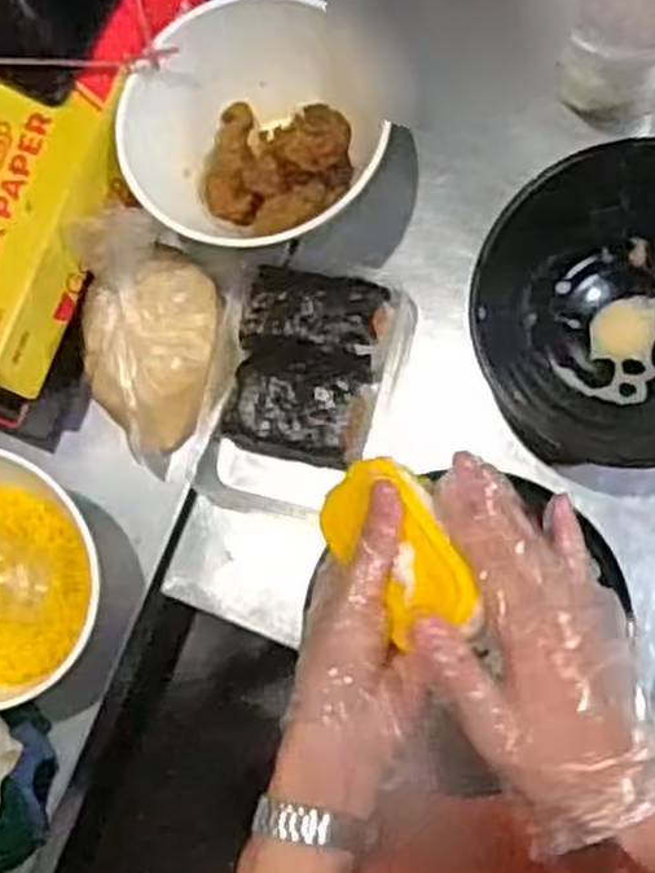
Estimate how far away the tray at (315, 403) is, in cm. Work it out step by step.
Edges: (333, 275), (287, 512)
True size: about 16.5 cm
Size in the image = sqrt((333 - 287)^2 + (512 - 275)^2) = 241 px
Focal length: about 1010 px
Depth = focal length * true size / size in the image = 1010 * 16.5 / 241 = 69.1 cm
